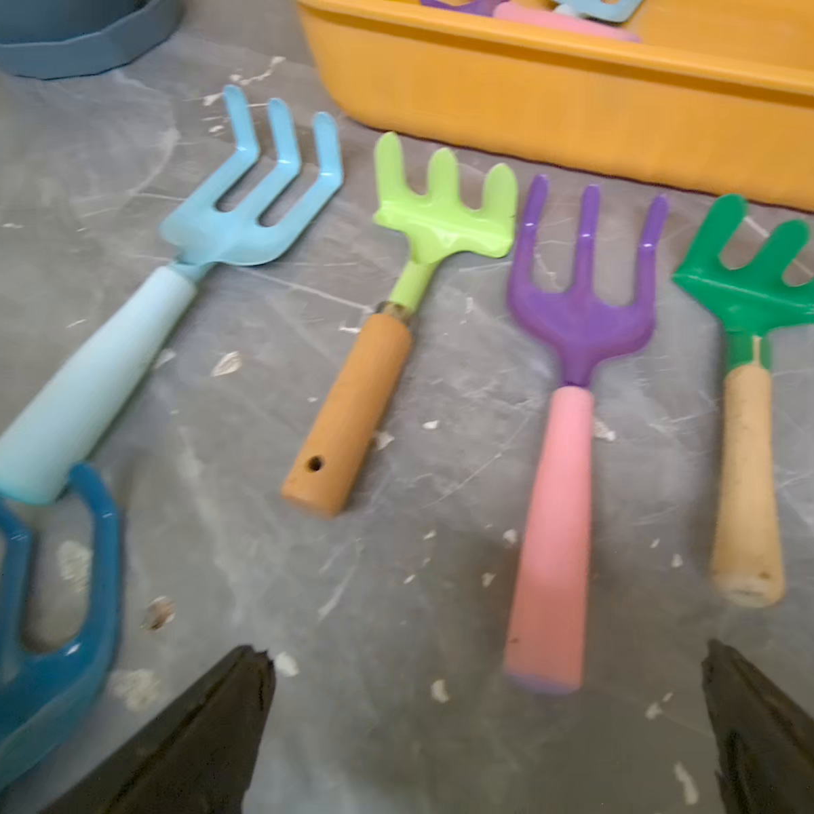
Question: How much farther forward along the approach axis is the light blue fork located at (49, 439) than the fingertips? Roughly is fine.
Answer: ~0.09m.

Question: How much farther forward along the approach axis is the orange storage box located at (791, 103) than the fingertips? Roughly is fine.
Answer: ~0.18m.

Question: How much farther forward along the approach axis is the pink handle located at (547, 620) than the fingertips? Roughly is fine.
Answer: ~0.04m.

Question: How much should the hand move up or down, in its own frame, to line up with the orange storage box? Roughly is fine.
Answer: 0.11m up.

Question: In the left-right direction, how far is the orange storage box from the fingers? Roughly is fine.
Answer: 0.14m to the right.

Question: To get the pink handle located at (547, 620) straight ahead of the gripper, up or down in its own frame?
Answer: Down.

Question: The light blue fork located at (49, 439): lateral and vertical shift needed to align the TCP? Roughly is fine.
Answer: 0.16m to the left, then 0.00m up.

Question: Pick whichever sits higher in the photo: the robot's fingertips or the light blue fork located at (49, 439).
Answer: The light blue fork located at (49, 439).

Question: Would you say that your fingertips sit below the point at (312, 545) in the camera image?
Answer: Yes.

